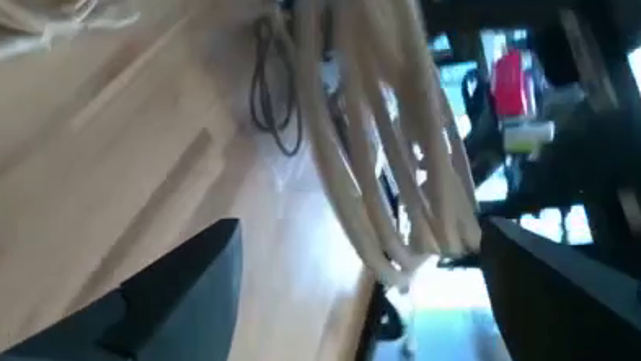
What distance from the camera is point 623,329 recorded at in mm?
65

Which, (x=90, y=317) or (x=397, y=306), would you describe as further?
(x=397, y=306)

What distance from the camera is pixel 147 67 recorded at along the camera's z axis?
16.61 inches

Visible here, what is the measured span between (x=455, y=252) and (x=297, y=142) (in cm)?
46.7

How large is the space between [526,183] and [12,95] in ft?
0.98

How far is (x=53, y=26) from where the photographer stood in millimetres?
326

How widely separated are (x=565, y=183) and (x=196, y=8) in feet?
1.27

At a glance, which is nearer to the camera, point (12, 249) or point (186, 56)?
point (12, 249)

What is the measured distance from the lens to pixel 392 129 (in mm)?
148

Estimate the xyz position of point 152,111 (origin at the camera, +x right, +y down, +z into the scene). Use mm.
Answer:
(-136, -56, 425)

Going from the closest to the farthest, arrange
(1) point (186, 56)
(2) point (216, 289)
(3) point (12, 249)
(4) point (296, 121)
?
1. (2) point (216, 289)
2. (3) point (12, 249)
3. (1) point (186, 56)
4. (4) point (296, 121)

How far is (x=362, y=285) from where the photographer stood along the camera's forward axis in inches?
30.45

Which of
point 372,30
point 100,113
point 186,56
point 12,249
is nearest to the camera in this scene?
point 372,30

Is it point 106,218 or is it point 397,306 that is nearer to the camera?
point 106,218

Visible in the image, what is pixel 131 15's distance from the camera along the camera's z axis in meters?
0.39

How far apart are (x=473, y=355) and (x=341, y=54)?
4.86 metres

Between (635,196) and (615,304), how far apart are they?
0.14m

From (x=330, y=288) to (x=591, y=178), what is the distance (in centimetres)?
51.6

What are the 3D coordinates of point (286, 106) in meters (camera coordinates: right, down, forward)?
(-0.040, -0.086, 0.609)

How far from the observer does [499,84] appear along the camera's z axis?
2359 mm

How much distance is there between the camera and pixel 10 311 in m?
0.32

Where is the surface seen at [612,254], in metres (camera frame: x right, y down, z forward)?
(0.103, 0.026, 0.187)

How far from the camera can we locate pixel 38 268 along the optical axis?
332 mm
